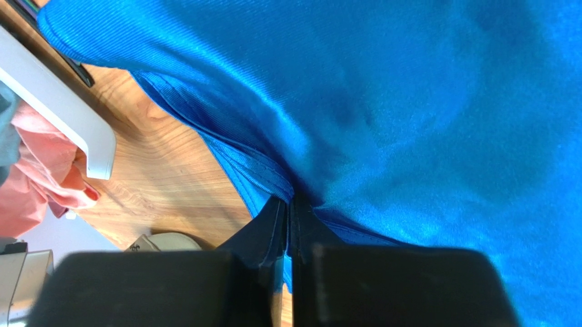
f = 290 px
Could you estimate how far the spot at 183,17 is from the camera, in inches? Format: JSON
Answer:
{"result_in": 4.4}
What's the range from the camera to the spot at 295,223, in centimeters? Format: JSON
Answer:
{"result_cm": 10.1}
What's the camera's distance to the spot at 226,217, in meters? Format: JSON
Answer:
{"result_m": 0.237}
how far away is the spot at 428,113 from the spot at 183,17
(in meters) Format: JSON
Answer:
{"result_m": 0.096}
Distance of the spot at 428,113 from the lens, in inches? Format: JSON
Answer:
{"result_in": 3.8}
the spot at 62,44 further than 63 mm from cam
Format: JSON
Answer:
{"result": true}
